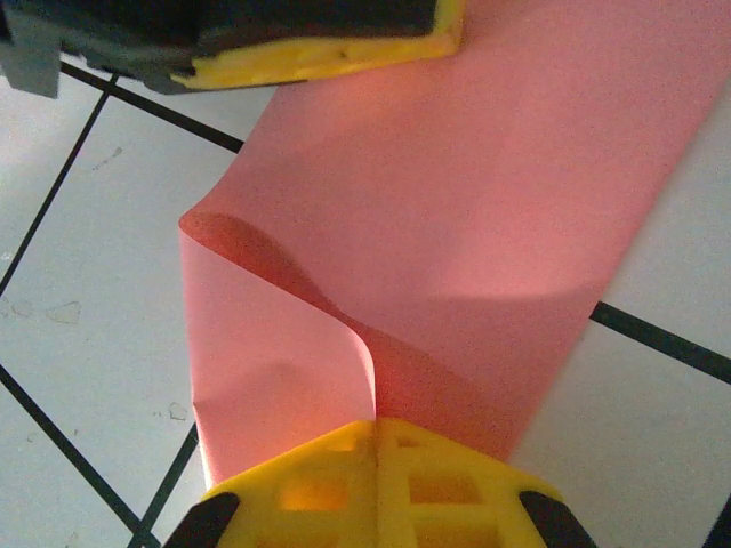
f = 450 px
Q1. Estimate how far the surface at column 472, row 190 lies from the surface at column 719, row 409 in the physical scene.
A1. 6.0 centimetres

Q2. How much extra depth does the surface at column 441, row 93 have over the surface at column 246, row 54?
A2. 3.8 centimetres

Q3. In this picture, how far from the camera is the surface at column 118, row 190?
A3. 14.3 centimetres

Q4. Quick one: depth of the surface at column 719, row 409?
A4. 7.6 centimetres

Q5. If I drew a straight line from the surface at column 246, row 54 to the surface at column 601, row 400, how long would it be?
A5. 8.6 centimetres

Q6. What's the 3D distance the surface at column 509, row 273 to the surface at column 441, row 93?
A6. 4.7 centimetres

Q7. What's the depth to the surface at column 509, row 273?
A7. 9.3 centimetres

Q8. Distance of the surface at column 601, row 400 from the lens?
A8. 8.3 centimetres

